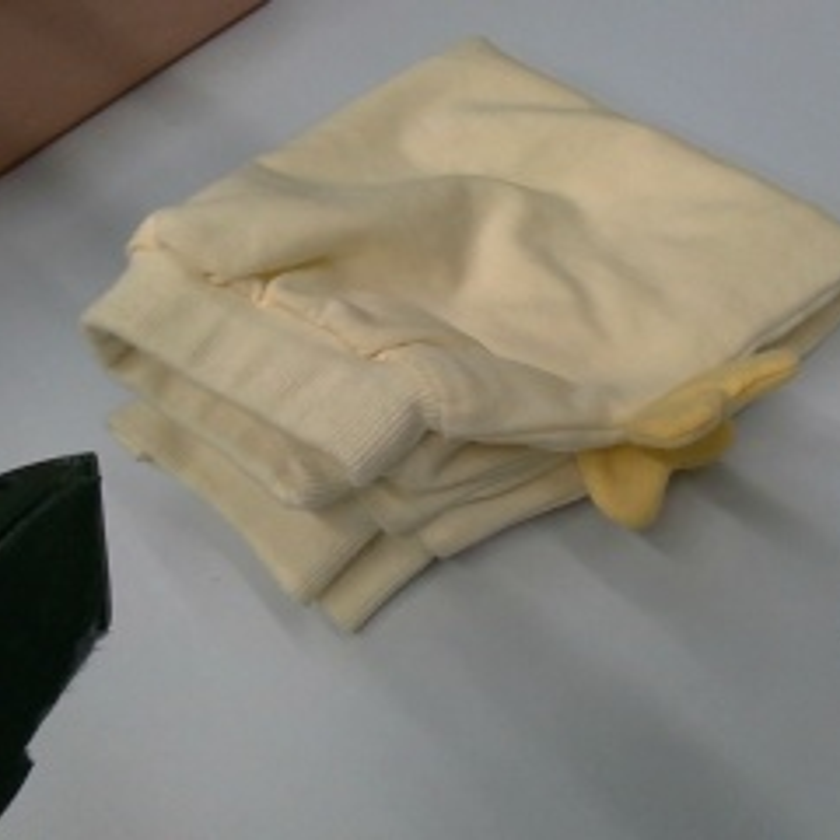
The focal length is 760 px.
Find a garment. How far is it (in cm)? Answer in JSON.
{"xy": [474, 316], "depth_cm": 21.7}
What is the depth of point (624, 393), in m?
0.193
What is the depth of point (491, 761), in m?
0.184
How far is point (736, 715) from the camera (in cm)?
17.8
